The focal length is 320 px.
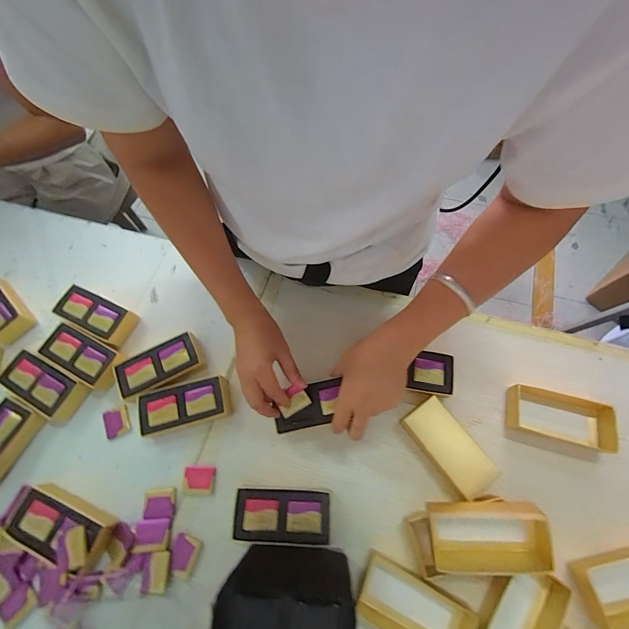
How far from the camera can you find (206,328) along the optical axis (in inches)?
19.40

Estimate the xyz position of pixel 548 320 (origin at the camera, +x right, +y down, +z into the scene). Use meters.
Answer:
(0.917, 0.024, 1.234)

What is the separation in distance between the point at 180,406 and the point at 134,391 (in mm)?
71

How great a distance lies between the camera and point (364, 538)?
14.89 inches

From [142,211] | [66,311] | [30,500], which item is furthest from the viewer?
[142,211]

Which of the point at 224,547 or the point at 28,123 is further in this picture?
the point at 28,123

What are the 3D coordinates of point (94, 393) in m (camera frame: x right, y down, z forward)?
(-0.322, 0.115, 0.461)

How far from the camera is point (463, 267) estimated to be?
1.043ft

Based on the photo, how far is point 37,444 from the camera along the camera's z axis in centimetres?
44.0

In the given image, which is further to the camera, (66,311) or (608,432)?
(66,311)

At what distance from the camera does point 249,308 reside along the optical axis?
37.1cm

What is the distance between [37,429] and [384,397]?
0.479 metres

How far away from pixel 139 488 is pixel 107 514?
0.147 feet

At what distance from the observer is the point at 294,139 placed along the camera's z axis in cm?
21.6

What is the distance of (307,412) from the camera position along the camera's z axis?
1.314 ft

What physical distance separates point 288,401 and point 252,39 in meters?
0.339

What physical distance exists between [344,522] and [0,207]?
827mm

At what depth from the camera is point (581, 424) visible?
42.4cm

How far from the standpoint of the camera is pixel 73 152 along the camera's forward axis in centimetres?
80.2

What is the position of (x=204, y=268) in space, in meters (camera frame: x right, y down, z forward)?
(-0.126, -0.052, 0.360)

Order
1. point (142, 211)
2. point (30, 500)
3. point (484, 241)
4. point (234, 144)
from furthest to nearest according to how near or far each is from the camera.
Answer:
point (142, 211), point (30, 500), point (484, 241), point (234, 144)

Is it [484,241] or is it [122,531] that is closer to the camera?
[484,241]

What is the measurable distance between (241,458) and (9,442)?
0.303m
